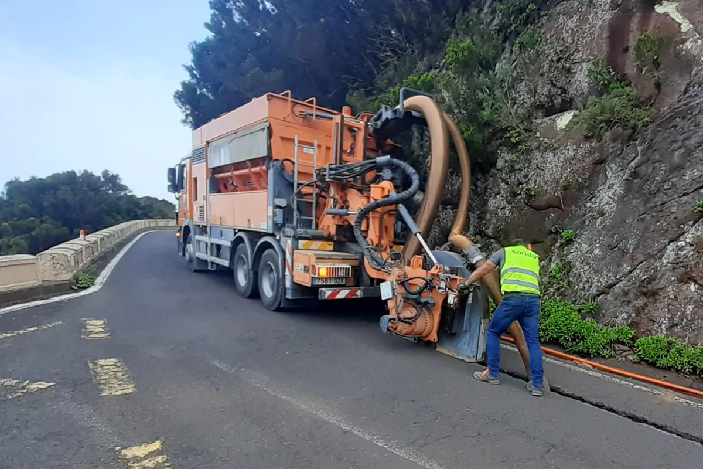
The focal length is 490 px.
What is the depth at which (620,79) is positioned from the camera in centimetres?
782

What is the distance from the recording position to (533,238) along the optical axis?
771cm

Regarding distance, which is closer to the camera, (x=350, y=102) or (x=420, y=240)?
(x=420, y=240)

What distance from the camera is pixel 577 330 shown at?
5.76 m

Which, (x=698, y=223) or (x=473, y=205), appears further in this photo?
(x=473, y=205)

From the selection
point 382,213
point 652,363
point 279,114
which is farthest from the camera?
point 279,114

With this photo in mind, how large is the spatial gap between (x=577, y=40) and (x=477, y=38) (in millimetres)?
2241

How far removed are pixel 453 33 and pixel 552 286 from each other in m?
7.48

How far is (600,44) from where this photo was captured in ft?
28.0

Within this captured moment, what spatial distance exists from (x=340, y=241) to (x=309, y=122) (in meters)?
2.15

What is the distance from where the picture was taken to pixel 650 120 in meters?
6.83

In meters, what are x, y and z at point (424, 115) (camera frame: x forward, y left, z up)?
(6.72, -1.01, 1.64)

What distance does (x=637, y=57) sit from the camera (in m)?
7.10

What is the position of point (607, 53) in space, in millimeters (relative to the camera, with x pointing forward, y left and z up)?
(8359, -4414, 3113)

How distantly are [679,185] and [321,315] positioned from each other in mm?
5082

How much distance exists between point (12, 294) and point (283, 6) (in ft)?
48.1

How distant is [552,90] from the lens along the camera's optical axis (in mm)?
8938

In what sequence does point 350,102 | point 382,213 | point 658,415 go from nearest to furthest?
point 658,415 → point 382,213 → point 350,102

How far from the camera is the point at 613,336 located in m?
5.50

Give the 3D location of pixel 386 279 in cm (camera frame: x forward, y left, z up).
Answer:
(600, -44, -55)

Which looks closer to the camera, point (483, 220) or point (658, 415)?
point (658, 415)

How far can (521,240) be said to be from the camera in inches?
196

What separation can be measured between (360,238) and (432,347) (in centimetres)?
171
